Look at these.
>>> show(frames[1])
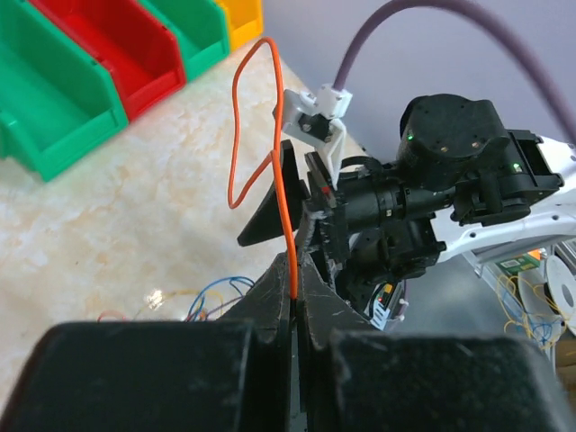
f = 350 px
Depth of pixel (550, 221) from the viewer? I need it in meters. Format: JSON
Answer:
{"value_m": 0.426}
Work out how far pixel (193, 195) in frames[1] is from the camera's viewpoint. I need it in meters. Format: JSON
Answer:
{"value_m": 0.473}
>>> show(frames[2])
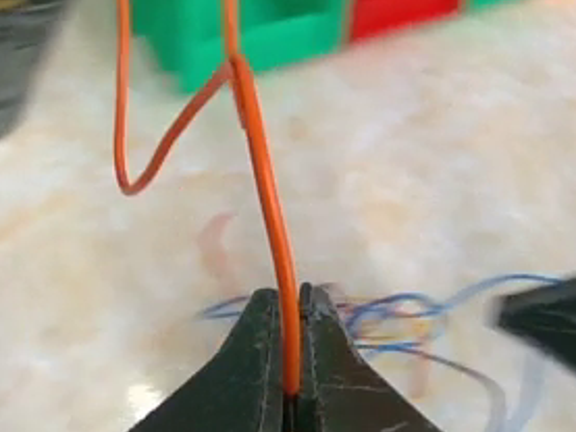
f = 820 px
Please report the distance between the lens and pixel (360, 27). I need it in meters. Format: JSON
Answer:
{"value_m": 0.526}
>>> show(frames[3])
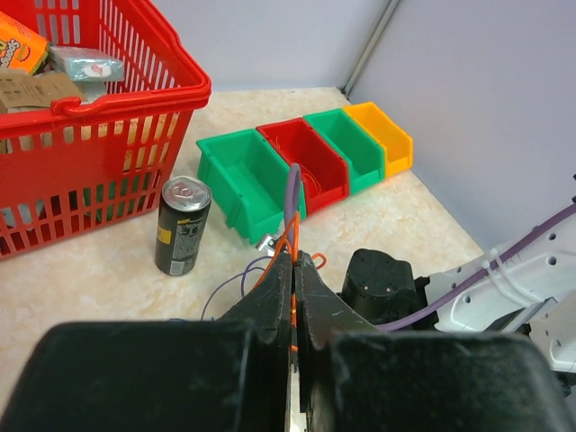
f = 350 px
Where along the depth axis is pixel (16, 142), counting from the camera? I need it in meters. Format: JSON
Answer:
{"value_m": 0.300}
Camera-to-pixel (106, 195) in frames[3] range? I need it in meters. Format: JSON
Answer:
{"value_m": 0.435}
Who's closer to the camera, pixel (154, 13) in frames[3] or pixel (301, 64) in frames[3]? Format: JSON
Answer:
{"value": "pixel (154, 13) in frames[3]"}
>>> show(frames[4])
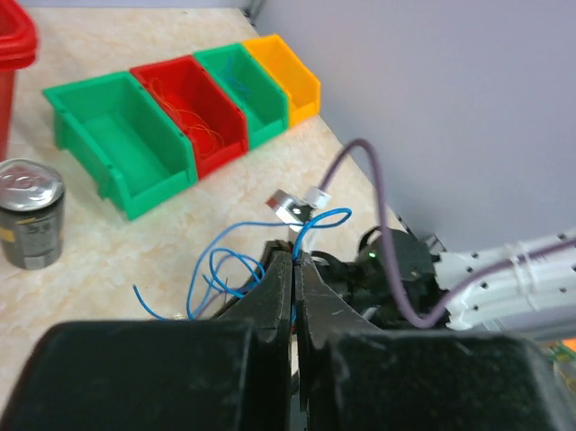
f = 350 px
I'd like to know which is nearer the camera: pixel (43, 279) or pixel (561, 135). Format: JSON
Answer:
{"value": "pixel (43, 279)"}
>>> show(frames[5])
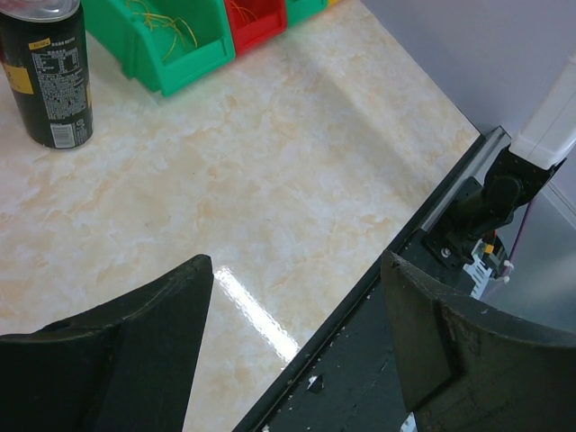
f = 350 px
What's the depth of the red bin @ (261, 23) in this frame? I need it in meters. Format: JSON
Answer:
{"value_m": 0.476}
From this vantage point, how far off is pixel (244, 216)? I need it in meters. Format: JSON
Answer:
{"value_m": 0.395}
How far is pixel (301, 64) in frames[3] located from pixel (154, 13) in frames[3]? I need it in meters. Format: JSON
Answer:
{"value_m": 0.511}
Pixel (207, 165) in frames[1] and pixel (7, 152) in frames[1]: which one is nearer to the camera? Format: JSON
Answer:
{"value": "pixel (7, 152) in frames[1]"}
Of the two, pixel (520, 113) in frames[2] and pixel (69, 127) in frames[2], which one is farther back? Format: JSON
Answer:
{"value": "pixel (520, 113) in frames[2]"}
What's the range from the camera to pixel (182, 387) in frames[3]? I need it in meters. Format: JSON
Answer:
{"value_m": 0.030}
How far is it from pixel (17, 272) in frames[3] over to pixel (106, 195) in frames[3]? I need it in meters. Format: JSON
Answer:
{"value_m": 0.141}
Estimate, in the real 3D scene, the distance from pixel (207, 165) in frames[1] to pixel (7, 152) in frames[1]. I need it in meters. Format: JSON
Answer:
{"value_m": 0.225}
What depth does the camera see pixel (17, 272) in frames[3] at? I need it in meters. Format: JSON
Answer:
{"value_m": 0.424}
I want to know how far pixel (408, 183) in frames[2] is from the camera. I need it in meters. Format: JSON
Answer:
{"value_m": 0.544}
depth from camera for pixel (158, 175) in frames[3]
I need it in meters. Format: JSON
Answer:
{"value_m": 0.473}
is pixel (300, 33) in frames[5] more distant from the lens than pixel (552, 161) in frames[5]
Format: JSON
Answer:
{"value": true}
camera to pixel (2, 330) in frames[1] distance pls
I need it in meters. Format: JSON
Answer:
{"value_m": 0.310}
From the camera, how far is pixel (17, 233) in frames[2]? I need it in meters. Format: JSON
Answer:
{"value_m": 0.410}
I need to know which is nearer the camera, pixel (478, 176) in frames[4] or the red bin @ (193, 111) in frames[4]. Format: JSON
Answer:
{"value": "red bin @ (193, 111) in frames[4]"}
